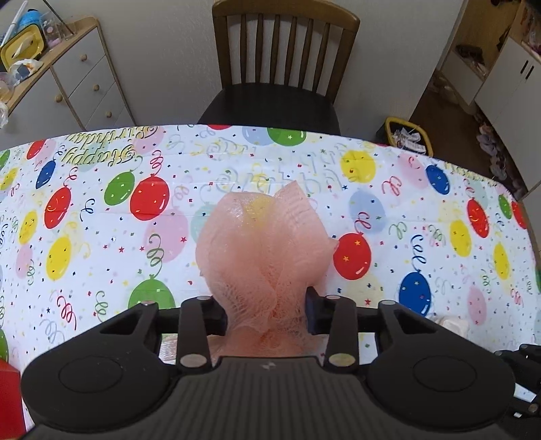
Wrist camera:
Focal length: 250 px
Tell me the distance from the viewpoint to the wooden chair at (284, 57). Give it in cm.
73.1

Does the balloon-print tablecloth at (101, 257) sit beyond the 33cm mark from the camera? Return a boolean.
false

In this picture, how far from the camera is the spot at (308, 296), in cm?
11.0

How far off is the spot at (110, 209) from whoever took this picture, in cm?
21.2

